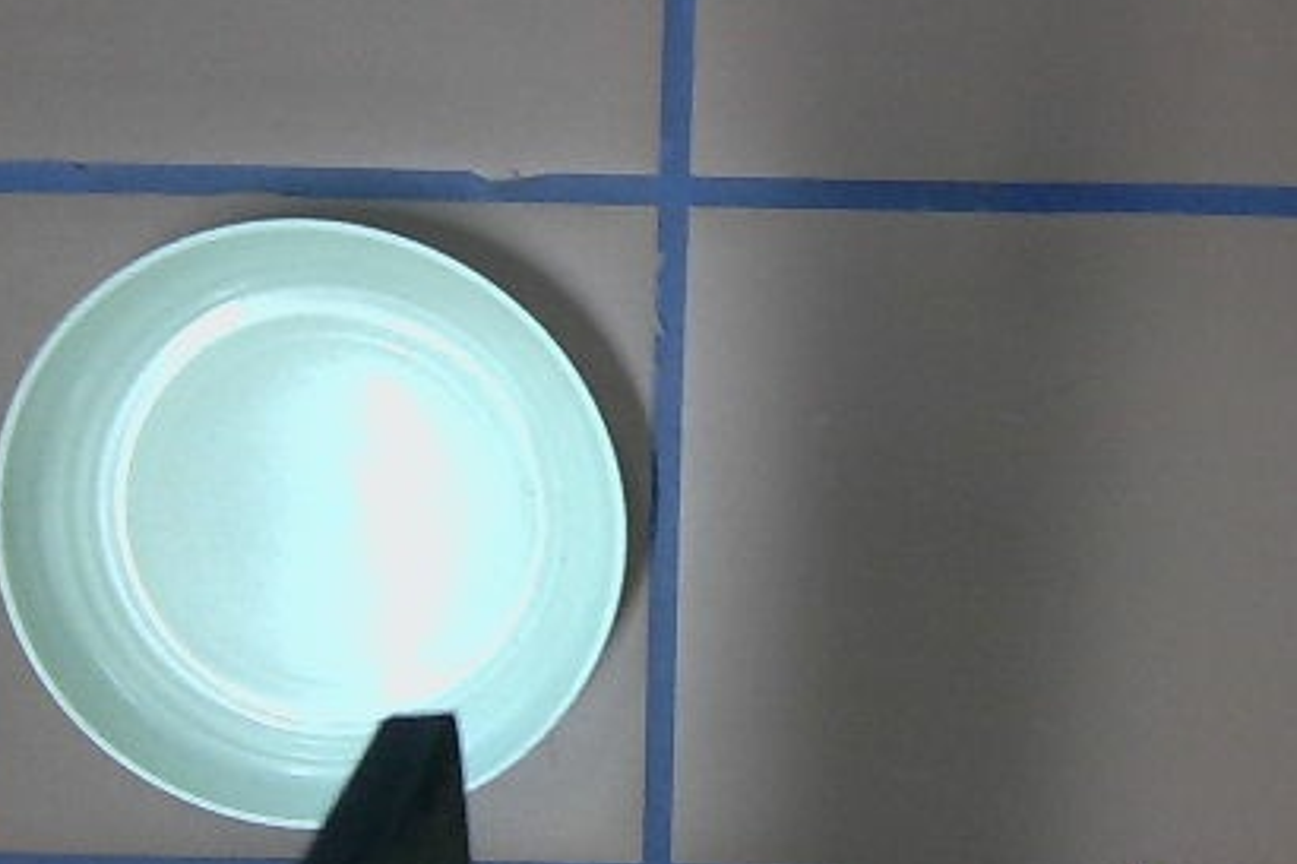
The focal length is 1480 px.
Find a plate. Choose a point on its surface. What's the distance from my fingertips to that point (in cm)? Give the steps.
Where the fingertips would meet: at (904, 758), depth ≈ 15.9 cm
Plate: at (311, 492), depth ≈ 47.3 cm
Forward = object depth - fingertip depth = 47.3 - 15.9 = 31.4 cm
Right of the fingertips ≈ -16.7 cm
Down from the fingertips ≈ -0.9 cm
Total distance = √(forward² + right² + down²) = √(31.4² + (-16.7)² + (-0.9)²) = 35.6 cm
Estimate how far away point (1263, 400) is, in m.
0.51
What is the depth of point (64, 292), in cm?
45.4
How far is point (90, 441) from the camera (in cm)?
46.4
